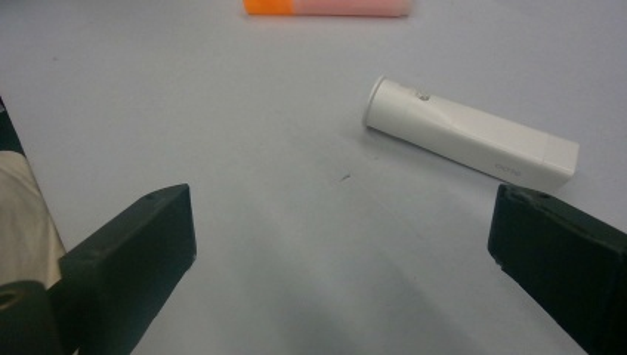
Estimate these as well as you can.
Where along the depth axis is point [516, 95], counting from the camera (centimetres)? 17.4
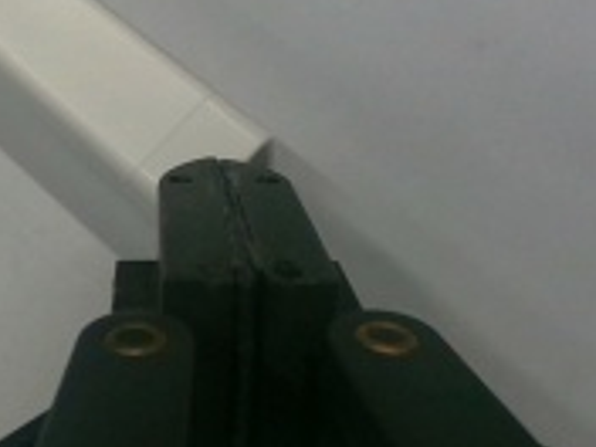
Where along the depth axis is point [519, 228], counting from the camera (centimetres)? 12.7
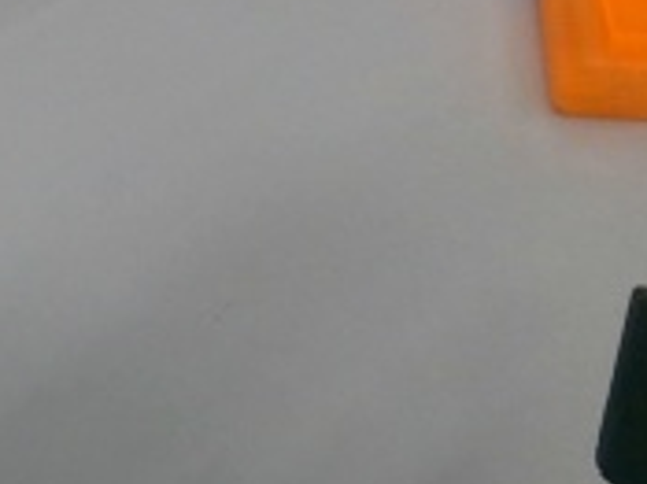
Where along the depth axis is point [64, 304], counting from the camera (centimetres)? 15.5
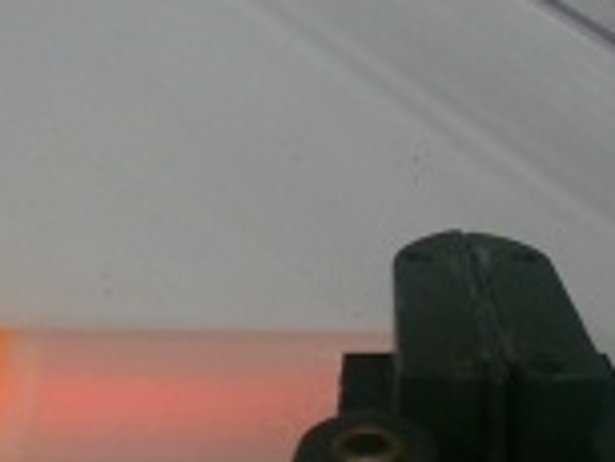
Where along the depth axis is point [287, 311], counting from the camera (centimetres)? 15.8
